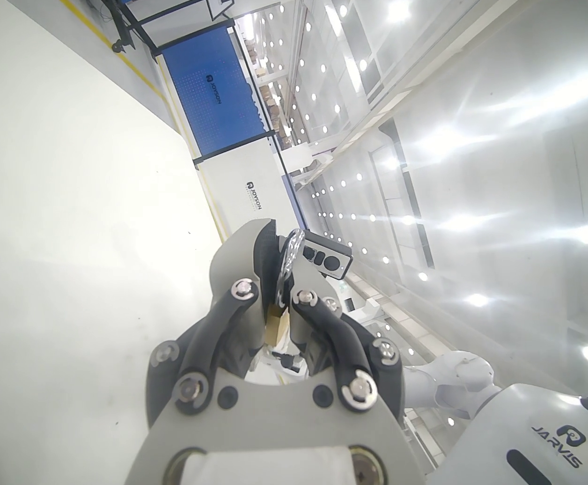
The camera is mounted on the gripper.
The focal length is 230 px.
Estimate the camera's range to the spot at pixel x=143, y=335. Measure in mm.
The depth is 243 millimeters.
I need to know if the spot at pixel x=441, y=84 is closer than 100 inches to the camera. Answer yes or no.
no
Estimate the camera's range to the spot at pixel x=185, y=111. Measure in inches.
Its depth is about 117.3 inches.
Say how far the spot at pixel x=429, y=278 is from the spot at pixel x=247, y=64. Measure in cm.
Roughly 536.0 centimeters.
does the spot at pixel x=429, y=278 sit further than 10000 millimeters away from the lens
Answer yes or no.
no
